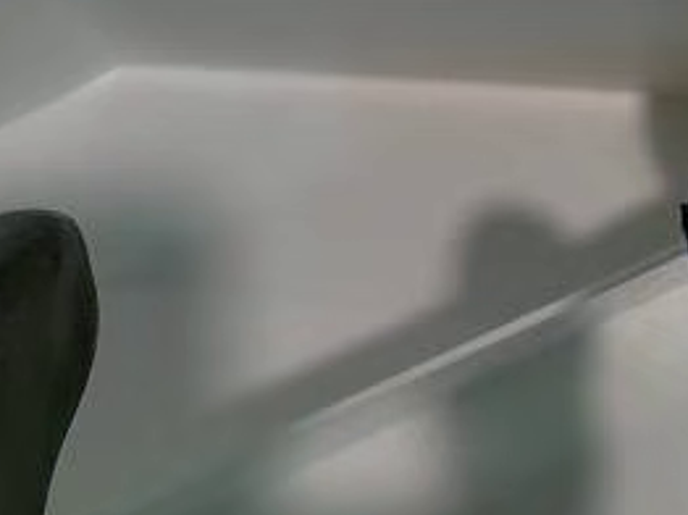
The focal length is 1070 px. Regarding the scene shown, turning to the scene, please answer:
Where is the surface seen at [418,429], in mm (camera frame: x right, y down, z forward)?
(10, 22, 143)

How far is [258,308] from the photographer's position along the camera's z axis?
0.152 metres

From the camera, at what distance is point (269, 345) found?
0.150 metres

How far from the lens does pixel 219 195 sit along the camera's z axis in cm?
15.8

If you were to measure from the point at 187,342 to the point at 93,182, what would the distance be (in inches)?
1.19

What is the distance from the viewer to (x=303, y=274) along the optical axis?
0.153 m

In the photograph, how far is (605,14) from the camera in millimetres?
144

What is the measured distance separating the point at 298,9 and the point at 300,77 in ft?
0.040

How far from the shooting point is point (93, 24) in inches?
6.22

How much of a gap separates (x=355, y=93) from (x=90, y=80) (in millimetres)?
42

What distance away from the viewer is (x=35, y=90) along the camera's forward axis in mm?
163

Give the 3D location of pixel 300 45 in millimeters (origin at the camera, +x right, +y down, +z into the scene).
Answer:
(-6, -32, 156)

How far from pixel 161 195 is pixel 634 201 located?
69mm

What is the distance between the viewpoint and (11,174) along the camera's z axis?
0.164 meters

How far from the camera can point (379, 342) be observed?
150 mm

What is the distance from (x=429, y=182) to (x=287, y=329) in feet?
0.114

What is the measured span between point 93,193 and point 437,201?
0.054 meters

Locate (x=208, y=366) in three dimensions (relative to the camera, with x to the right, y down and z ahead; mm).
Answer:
(-19, 15, 149)
